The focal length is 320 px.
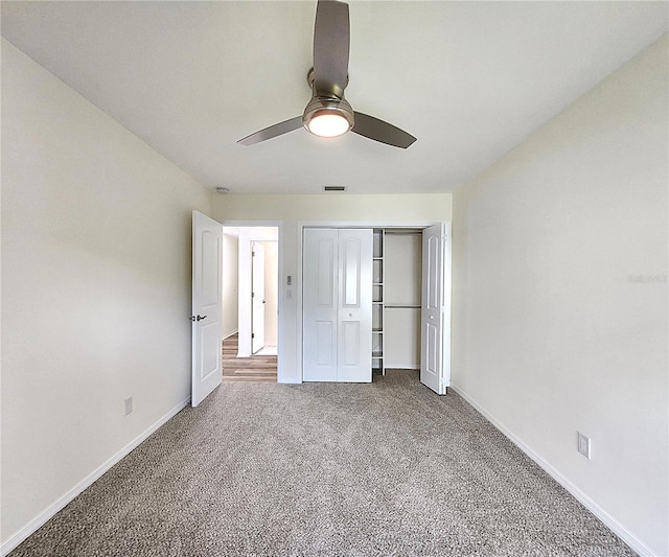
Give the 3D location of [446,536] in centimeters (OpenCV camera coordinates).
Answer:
(56, 128, 157)

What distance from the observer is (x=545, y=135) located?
2.12 m

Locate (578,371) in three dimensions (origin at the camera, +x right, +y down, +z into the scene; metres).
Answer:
(1.42, 0.54, 1.83)

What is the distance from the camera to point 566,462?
75.5 inches

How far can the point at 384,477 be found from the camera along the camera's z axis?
204 centimetres

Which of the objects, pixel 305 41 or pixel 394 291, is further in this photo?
pixel 394 291

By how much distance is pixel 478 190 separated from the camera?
3113 millimetres

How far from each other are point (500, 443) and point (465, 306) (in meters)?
1.35

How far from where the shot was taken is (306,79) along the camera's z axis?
1653 mm

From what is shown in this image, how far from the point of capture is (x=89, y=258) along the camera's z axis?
1.93 m

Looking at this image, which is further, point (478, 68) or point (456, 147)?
point (456, 147)

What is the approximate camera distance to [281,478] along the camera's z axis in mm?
2025

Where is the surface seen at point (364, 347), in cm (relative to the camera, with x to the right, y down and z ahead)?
(37, 87, 397)

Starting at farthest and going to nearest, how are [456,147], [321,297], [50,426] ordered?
[321,297], [456,147], [50,426]

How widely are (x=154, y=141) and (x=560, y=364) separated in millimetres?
3255

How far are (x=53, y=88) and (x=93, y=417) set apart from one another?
1891 millimetres

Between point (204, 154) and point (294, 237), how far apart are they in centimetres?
145

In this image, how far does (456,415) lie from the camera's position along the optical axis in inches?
117

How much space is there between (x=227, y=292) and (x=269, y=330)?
63.6 inches

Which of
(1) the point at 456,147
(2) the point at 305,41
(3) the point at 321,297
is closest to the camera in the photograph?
(2) the point at 305,41

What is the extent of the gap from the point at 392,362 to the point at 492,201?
8.39 ft

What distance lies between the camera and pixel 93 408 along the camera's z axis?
196 centimetres
